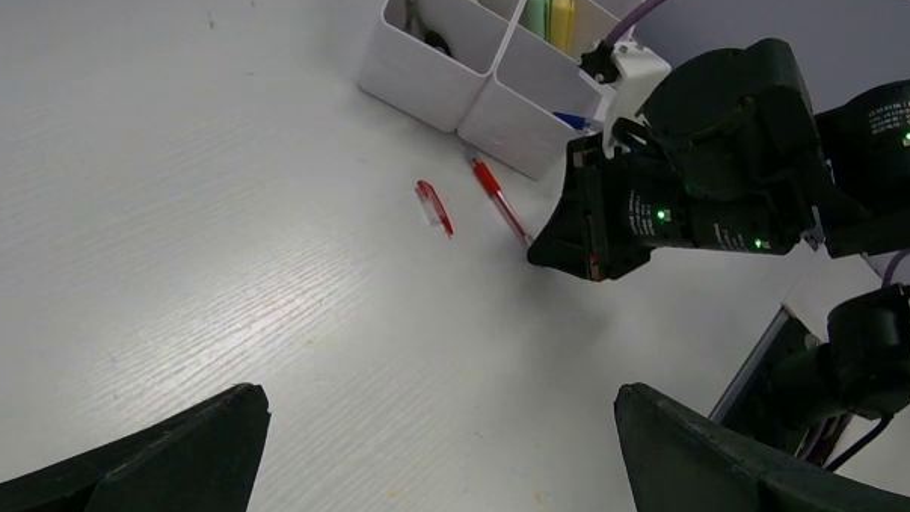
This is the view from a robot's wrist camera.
left or right for the red pen at x=480, y=169
Use a full sentence.
To line up with the red pen at x=480, y=169, the gripper must shift right.
By how much should the gripper move forward to bring its tips level with the red pen at x=480, y=169 (cm)? Use a full sentence.
Moving straight along its axis, the tool tip reaches the level of the red pen at x=480, y=169 after 34.4 centimetres.
